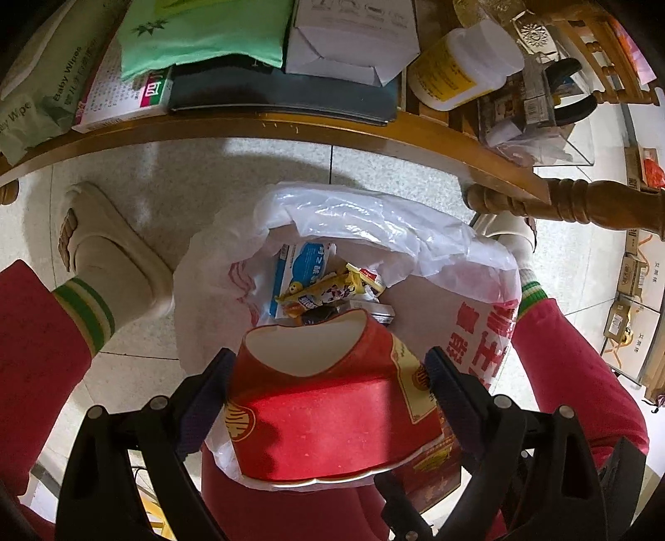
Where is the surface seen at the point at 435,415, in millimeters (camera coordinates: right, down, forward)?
(49, 63, 99)

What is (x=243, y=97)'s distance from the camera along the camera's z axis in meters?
0.117

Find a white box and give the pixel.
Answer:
[353,37]

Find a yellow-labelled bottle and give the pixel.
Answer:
(461, 70)

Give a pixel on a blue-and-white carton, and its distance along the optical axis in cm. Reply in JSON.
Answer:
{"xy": [303, 271], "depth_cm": 30.8}

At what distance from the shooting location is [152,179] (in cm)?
26.7

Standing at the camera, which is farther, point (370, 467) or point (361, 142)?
point (361, 142)

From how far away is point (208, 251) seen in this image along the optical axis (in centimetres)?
10.3

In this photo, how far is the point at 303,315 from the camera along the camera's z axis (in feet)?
1.000

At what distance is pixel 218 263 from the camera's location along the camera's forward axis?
4.24 inches

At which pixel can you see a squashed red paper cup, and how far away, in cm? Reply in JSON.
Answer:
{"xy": [328, 411], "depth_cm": 9.0}

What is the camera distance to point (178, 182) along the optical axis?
0.279 metres

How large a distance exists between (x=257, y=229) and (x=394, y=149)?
0.138m

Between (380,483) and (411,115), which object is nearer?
(380,483)

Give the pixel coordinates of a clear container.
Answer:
(536, 112)

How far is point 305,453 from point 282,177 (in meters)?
0.306

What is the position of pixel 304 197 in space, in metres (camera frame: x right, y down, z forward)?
(-0.011, -0.034, 0.101)

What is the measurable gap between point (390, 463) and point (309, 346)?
0.070 m

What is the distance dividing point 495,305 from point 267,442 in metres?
0.192

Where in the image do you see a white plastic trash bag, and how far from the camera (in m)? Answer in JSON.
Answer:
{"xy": [374, 217], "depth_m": 0.110}

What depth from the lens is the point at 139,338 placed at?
1.041ft

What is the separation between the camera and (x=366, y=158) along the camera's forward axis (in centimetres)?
32.5

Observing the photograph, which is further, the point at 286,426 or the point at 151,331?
the point at 151,331
